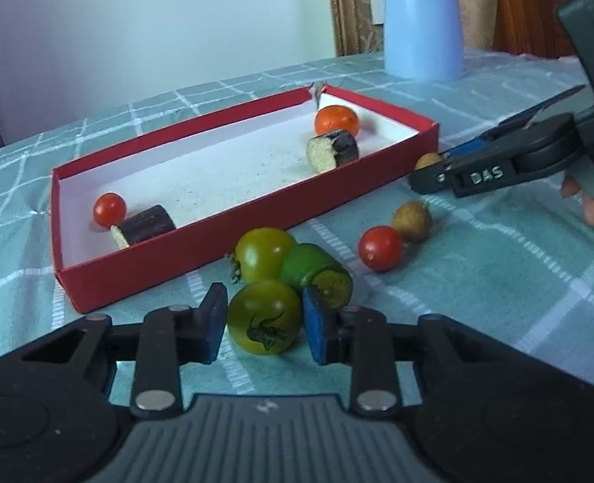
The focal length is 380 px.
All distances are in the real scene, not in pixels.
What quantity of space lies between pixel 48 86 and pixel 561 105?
1368mm

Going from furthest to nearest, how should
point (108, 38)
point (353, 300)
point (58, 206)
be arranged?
point (108, 38)
point (58, 206)
point (353, 300)

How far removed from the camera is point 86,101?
1070 mm

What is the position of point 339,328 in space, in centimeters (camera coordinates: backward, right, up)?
(-10.5, 1.2, -2.5)

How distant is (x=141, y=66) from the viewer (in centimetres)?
105.7

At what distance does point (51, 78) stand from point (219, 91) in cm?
82.2

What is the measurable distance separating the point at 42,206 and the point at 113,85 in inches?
37.55

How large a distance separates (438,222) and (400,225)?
4.0cm

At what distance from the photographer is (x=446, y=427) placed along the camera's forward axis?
5.5cm

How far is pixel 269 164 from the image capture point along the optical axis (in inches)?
13.49

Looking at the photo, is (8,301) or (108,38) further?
(108,38)

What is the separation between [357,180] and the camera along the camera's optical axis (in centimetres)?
27.4

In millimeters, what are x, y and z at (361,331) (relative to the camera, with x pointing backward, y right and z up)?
(-94, 17, -23)

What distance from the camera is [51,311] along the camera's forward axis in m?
0.201

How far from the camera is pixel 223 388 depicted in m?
0.156

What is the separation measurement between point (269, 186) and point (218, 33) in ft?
3.265

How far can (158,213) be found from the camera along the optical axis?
0.222 metres

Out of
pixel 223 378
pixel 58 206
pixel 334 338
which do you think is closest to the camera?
pixel 334 338

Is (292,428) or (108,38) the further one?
(108,38)

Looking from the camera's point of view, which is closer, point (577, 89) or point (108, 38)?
point (577, 89)

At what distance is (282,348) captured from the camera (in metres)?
0.158

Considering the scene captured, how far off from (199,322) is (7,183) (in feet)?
1.467

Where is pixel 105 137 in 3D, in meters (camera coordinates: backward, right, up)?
(-0.472, -0.271, 0.143)
